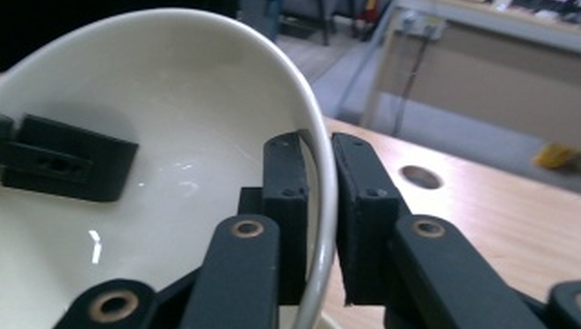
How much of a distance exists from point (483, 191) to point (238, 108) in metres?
0.417

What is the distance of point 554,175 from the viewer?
6.588ft

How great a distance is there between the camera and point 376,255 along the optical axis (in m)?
0.076

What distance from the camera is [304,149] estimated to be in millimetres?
97

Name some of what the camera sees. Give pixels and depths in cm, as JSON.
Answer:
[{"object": "bowl", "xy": [171, 97], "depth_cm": 16.0}]

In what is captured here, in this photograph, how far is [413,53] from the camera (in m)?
1.579

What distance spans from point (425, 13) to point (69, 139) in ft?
5.251

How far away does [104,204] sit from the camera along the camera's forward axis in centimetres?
15.8

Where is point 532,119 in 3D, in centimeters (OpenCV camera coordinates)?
(95.3, -18.0, 155.5)

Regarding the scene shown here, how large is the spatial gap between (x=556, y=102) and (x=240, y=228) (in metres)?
1.776

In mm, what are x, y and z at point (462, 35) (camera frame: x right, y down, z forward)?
(656, -494, 1492)

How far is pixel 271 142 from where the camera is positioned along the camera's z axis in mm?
95

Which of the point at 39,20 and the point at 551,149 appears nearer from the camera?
the point at 39,20

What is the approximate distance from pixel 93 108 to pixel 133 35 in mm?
32

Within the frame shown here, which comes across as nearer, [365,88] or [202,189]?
[202,189]

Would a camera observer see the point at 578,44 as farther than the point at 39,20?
Yes

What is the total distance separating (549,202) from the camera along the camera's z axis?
1.587ft

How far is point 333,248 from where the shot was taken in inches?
3.07
